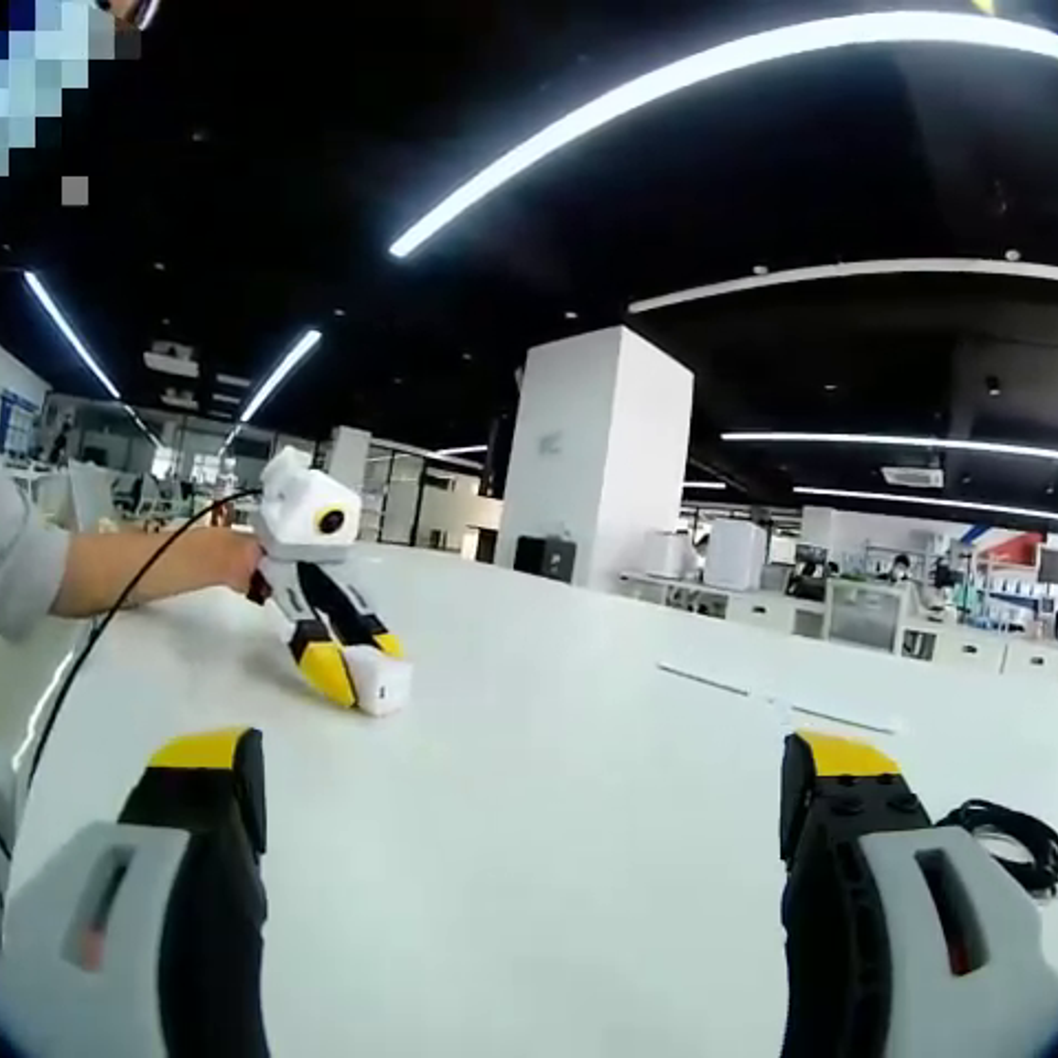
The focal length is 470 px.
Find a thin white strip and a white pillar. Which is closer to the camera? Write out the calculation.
Thin white strip: at (845, 494), depth ≈ 521.7 cm
White pillar: at (596, 472), depth ≈ 325.9 cm
Compare the depths: 325.9 < 521.7
Answer: white pillar
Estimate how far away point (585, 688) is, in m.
0.431
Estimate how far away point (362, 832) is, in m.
0.160
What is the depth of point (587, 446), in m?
3.355
